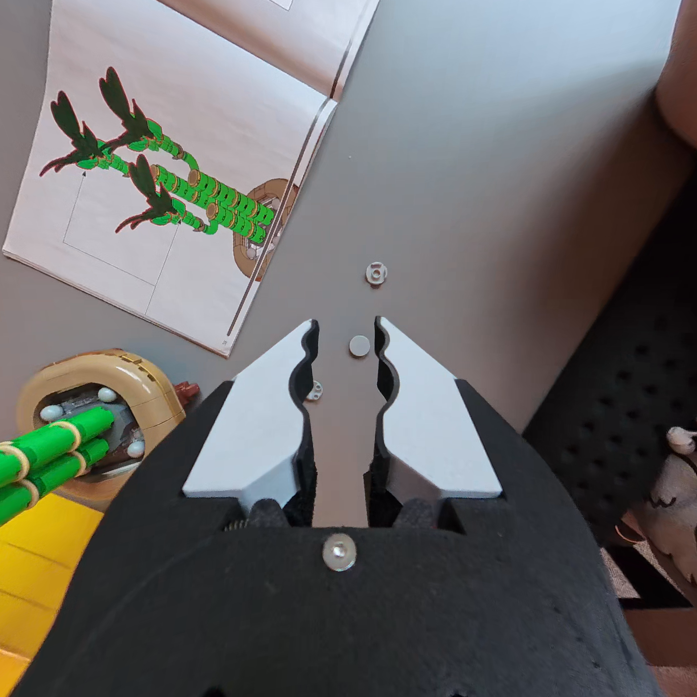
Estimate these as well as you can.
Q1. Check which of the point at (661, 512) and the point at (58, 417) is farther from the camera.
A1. the point at (661, 512)

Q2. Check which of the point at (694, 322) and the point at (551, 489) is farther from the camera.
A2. the point at (694, 322)

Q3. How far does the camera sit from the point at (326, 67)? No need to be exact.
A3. 19 cm

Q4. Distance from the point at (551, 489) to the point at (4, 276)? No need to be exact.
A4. 35 cm

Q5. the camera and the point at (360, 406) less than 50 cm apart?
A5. yep

